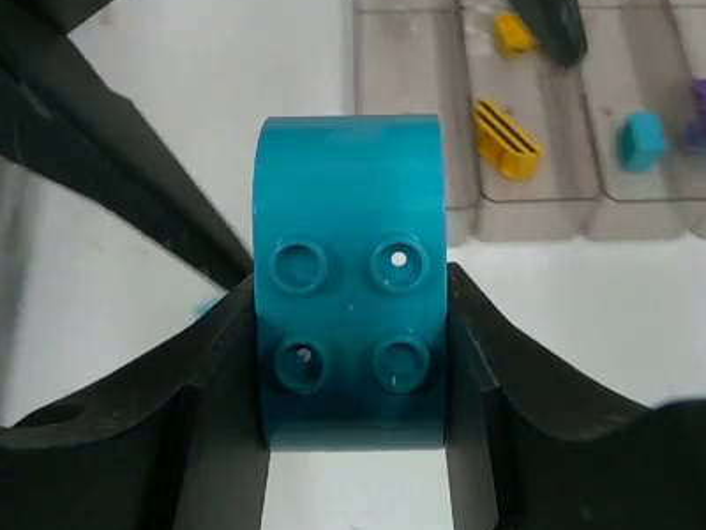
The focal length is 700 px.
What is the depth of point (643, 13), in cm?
59.3
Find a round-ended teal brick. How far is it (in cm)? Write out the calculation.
Location: (348, 189)
Opposite edges: (349, 117), (349, 447)
Apparent size = 447 − 117 = 330 px
True size ≈ 6.0 cm
Depth = focal length × true size / apparent size = 700 × 6.0 / 330 = 12.7 cm
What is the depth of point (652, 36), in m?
0.582
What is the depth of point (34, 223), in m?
0.498
